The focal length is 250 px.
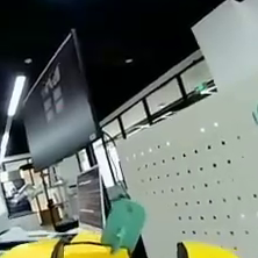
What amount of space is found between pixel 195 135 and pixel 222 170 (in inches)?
2.53

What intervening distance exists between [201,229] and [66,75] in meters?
0.61

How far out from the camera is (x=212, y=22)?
2.77m

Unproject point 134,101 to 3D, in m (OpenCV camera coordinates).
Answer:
(0.110, -0.559, 5.030)

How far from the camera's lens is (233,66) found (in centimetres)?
264.3

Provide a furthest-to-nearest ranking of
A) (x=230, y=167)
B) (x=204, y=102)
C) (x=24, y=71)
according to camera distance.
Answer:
(x=24, y=71)
(x=204, y=102)
(x=230, y=167)

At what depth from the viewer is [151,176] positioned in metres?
0.44

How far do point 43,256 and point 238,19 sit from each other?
303.8 cm

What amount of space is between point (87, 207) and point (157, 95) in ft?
12.78

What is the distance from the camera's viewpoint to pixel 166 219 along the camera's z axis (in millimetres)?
423

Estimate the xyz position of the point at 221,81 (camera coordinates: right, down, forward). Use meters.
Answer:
(1.122, -0.566, 2.799)

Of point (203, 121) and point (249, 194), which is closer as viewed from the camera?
point (249, 194)

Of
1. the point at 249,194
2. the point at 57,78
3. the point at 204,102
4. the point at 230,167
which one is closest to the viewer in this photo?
the point at 249,194

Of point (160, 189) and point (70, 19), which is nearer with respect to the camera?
point (160, 189)

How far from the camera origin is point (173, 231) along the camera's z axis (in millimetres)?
412

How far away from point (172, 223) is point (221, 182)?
0.464ft

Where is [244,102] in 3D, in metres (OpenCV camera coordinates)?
(0.140, -0.031, 0.274)

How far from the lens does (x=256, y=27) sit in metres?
2.43

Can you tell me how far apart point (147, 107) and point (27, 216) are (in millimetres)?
3089

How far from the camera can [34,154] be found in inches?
41.75

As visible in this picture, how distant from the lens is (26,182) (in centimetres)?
460.8

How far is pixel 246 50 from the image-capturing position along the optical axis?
246.6cm

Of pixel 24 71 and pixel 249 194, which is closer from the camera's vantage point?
pixel 249 194
